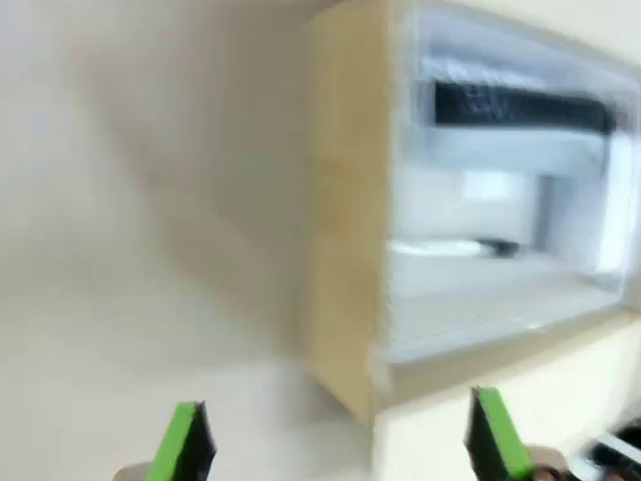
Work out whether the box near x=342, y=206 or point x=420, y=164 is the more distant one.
point x=420, y=164
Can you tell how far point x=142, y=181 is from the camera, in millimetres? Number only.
281
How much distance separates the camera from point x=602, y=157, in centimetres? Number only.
39.7
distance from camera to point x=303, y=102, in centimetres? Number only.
31.4
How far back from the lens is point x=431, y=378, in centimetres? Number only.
32.0
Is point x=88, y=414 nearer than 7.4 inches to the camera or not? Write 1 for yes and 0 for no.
0
